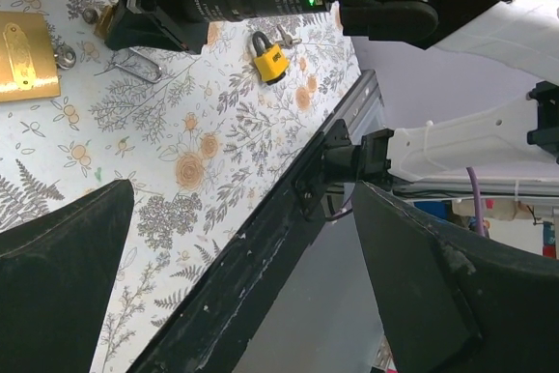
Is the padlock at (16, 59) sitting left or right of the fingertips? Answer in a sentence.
To bring the tool in line with the padlock at (16, 59), nudge it left.
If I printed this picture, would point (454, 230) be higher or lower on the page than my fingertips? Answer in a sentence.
In the picture, point (454, 230) appears lower than the fingertips.
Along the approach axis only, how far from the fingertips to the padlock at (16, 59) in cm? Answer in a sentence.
The remaining forward travel before the fingers are even with the padlock at (16, 59) is 14.4 cm.
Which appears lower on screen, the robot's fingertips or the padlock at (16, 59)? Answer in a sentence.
The robot's fingertips are lower in the picture.
